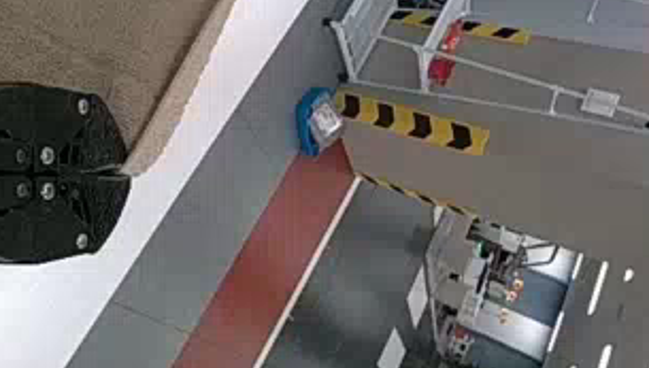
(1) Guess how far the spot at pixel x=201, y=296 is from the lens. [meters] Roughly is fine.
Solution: roughly 1.98 meters
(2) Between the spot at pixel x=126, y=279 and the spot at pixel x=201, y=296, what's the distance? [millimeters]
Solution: roughly 489 millimeters
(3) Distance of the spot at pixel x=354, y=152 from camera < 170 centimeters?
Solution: no
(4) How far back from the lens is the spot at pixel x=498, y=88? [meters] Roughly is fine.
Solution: roughly 2.23 meters
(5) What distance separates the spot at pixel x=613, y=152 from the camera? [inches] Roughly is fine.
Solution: roughly 77 inches
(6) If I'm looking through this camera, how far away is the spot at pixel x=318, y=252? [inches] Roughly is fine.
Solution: roughly 121 inches
